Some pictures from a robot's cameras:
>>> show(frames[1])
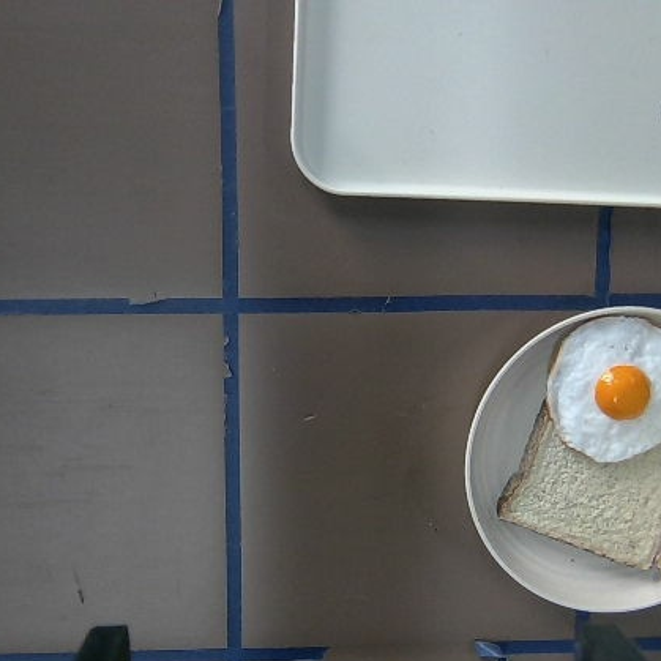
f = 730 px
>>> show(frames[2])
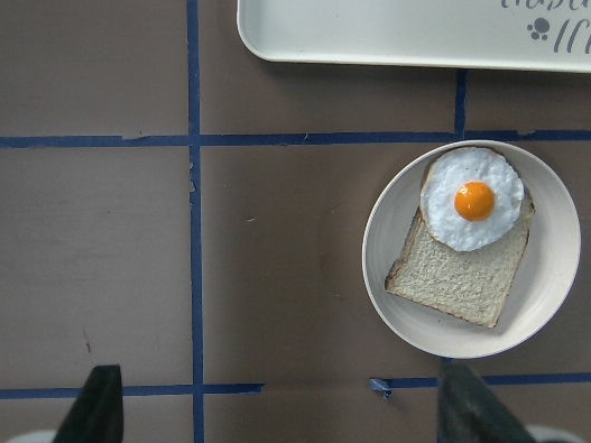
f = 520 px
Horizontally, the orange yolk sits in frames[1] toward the right.
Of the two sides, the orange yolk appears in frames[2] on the right.
